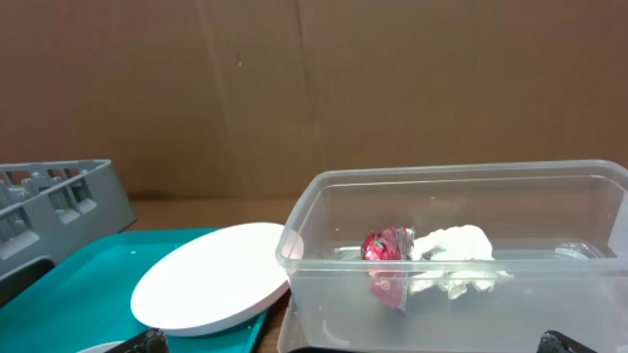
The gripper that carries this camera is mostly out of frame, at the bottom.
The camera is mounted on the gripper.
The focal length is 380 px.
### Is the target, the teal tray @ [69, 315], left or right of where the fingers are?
Left for the teal tray @ [69, 315].

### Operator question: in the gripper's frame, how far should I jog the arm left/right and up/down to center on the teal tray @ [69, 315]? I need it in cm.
The sideways and vertical offset from the gripper's axis to the teal tray @ [69, 315] is 30.7 cm left and 20.4 cm down.

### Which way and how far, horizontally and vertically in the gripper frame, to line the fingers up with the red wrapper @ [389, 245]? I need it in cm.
Move the gripper 4.0 cm right and 13.1 cm down.

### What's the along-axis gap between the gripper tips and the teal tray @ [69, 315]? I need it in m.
Estimated 0.252 m.

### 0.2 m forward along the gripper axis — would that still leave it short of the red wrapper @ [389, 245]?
yes

